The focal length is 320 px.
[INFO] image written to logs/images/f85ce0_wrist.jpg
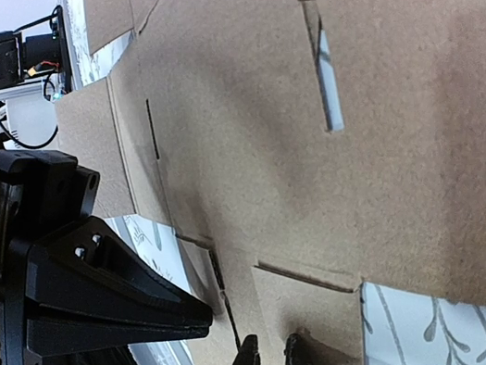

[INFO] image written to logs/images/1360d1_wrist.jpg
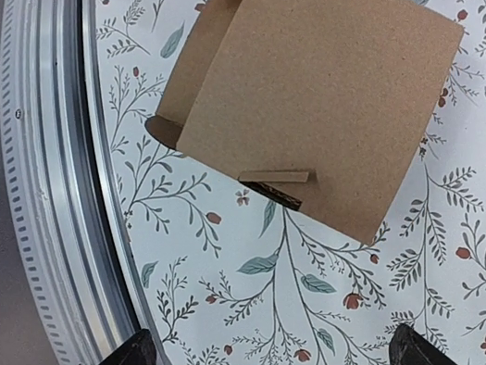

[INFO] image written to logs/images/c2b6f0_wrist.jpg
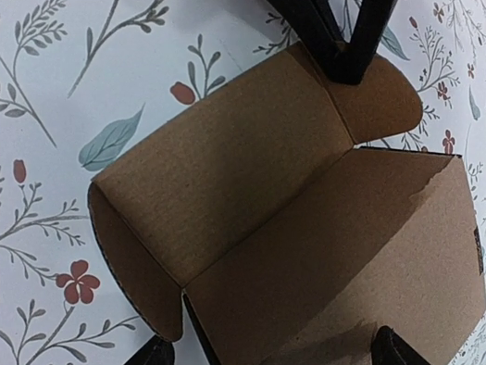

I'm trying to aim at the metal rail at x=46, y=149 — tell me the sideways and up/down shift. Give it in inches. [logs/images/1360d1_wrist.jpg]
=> Left by 8.4 in, up by 0.5 in.
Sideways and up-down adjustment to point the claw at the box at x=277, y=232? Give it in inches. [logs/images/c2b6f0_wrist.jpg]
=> Right by 0.1 in, up by 0.7 in.
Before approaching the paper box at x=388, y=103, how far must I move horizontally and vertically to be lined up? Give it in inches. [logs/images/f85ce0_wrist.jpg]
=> Right by 0.9 in, up by 3.0 in.
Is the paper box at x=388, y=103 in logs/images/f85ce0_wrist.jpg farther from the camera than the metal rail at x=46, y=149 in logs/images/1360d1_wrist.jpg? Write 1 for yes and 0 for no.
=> 0
